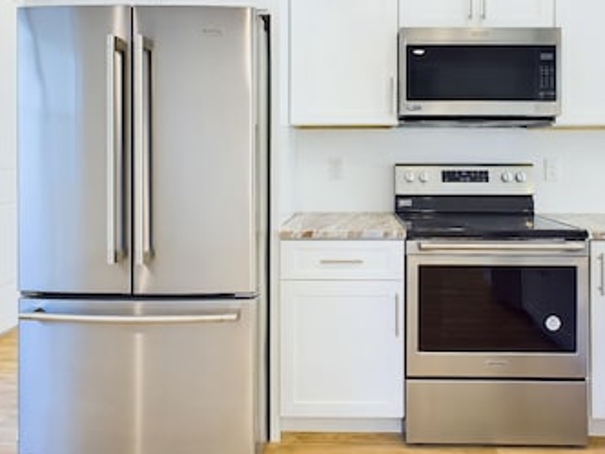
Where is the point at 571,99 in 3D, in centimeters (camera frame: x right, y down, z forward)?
(127, -60, 258)

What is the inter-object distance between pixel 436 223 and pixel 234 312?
102 centimetres

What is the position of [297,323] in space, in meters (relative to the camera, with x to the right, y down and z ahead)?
(-0.01, 0.39, 2.44)

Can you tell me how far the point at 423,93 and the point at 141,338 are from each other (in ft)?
5.11

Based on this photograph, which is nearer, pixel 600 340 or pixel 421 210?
pixel 600 340

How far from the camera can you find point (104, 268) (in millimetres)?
2165

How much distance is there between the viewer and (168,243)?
2.15m

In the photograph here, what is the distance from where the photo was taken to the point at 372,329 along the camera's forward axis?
241 cm

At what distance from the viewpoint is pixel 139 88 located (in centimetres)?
207

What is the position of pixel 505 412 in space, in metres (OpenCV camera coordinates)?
(0.83, 0.75, 2.35)

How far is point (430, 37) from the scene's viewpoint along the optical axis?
2.50m

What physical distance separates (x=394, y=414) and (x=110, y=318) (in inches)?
47.0

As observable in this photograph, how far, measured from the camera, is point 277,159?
2383 mm

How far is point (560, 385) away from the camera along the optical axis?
7.63 feet

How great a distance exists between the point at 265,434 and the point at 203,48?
1.53 m

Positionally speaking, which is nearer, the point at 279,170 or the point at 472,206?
the point at 279,170

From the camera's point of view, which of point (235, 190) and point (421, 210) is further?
point (421, 210)

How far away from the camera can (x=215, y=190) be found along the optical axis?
83.6 inches

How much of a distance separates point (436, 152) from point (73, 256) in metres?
1.77

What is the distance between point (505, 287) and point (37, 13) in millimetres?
2055

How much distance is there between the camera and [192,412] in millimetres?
2205
